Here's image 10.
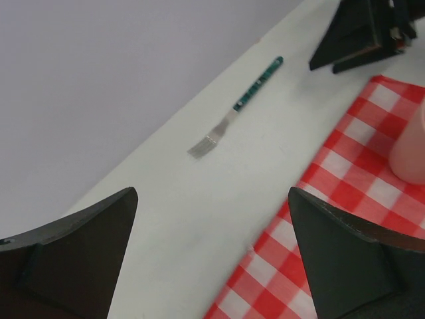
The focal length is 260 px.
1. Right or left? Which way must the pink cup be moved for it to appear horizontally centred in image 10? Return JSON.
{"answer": "left"}
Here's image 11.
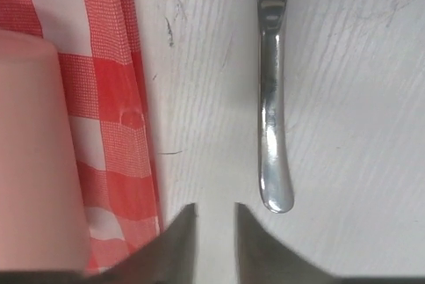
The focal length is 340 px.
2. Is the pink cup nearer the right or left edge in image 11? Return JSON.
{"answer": "left"}
